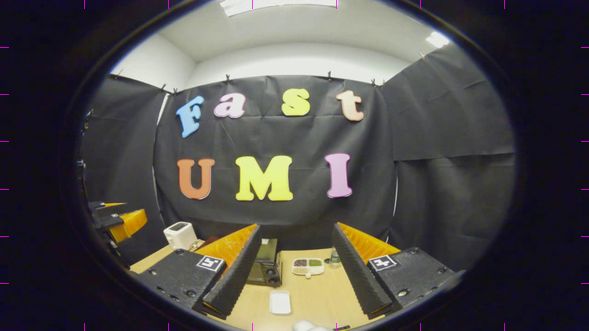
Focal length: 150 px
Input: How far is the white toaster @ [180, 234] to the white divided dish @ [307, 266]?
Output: Approximately 70.5 cm.
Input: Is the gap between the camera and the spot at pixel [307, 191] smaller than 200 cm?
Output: Yes.
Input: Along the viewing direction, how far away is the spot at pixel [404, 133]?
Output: Approximately 73.4 cm.
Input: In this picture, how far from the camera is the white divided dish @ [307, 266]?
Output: Approximately 57.1 cm.
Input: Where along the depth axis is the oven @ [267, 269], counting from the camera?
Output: Approximately 39.8 cm.
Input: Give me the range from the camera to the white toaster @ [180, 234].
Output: Approximately 53.6 cm.
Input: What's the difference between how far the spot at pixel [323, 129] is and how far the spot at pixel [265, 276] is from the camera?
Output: Approximately 48.7 cm.
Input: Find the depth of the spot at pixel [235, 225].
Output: Approximately 78.4 cm.
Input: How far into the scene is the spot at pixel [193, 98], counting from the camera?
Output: Approximately 80.4 cm.
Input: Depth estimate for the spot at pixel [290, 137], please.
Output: Approximately 87.0 cm.
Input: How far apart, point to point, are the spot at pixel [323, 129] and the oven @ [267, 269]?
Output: Approximately 87.4 cm.
